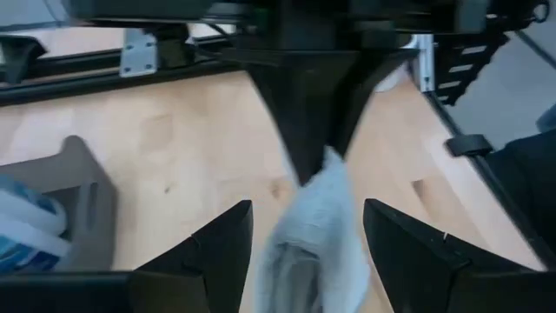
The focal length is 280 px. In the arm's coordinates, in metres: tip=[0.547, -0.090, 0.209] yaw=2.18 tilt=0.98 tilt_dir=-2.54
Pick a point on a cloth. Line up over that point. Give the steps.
Cloth: at (312, 248)
Where the gripper would land: (303, 224)
Gap right in the picture ≈ 0.004 m
Gap up in the picture ≈ -0.009 m
Picture right, in the arm's axes = (cos(yaw), sin(yaw)) = (cos(2.18), sin(2.18)) = (-0.572, 0.820)
Picture up, in the arm's axes = (-sin(yaw), cos(yaw)) = (-0.820, -0.572)
Move = gap right × picture right + gap up × picture up = 0.004 × (-0.572, 0.820) + (-0.009) × (-0.820, -0.572) = (0.005, 0.008) m
New position = tip + move = (0.547, -0.090) + (0.005, 0.008) = (0.552, -0.082) m
Length of the move = √(0.005² + 0.008²) = 0.009 m
Lined up to begin with (within 0.02 m)? 0.009 < 0.02, so yes
